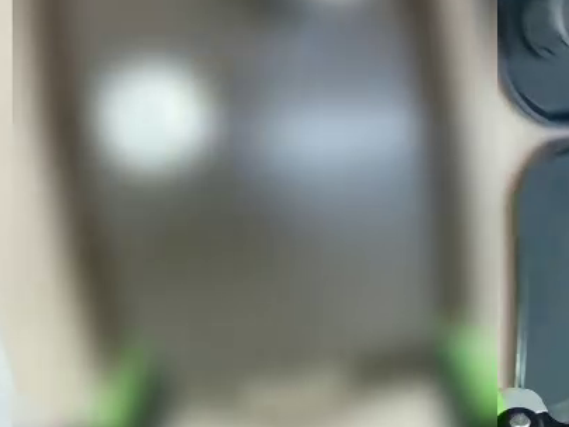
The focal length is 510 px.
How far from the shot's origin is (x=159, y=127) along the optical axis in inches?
13.60

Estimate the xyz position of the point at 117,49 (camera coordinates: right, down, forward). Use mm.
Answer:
(-117, -114, 333)

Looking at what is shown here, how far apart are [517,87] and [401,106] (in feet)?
0.33

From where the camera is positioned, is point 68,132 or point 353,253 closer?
point 68,132

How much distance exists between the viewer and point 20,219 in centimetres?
35.4

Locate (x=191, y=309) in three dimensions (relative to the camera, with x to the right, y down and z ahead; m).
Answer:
(-0.069, 0.072, 0.373)

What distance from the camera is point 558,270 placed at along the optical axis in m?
0.40

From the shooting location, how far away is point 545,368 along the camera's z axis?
413 millimetres

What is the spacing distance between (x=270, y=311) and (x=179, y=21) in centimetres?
22.0

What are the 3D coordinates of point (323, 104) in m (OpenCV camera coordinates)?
(0.028, -0.076, 0.352)

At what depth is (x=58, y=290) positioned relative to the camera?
0.37 meters

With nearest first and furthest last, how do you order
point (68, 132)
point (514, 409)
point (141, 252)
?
1. point (514, 409)
2. point (68, 132)
3. point (141, 252)

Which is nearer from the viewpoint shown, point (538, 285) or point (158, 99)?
point (158, 99)

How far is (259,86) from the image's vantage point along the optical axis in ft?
1.13

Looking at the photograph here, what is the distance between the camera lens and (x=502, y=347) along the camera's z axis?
407 mm

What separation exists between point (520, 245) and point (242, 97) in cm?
24.9

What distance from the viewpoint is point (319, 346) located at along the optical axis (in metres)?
0.39

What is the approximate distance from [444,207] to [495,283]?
3.34 inches

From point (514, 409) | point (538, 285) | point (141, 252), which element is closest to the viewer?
point (514, 409)

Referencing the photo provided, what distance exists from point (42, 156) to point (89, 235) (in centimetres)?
6.9

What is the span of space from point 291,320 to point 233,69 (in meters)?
0.19

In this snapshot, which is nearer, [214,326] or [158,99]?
[158,99]

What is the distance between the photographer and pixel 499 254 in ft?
1.28
